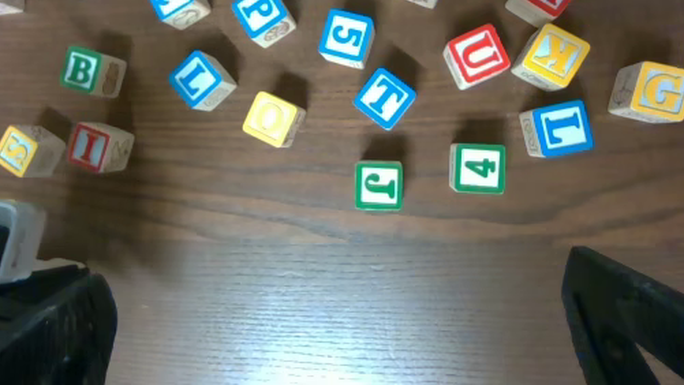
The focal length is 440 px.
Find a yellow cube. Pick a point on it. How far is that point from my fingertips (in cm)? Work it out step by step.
Where the fingertips would meet: pixel (322, 300), depth ≈ 9.5 cm
Yellow cube: pixel (556, 49), depth ≈ 27.0 cm
Ahead = object depth - fingertip depth = 27.0 - 9.5 = 17.5 cm
Right of the fingertips ≈ 14.3 cm
Down from the fingertips ≈ -8.8 cm
Total distance = sqrt(ahead^2 + right^2 + down^2) = sqrt(17.5^2 + 14.3^2 + (-8.8)^2) = 24.3 cm
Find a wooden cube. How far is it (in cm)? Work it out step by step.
Position in the image: (29, 153)
Edge pixels: (15, 175), (43, 128)
Apparent size = sqrt((43 - 15)^2 + (175 - 128)^2) = 55 px
Real size ≈ 4.0 cm
Distance from the camera = focal length * real size / apparent size = 440 * 4.0 / 55 = 32.0 cm
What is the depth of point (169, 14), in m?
0.31
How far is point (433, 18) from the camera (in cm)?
31.1
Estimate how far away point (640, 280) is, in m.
0.07
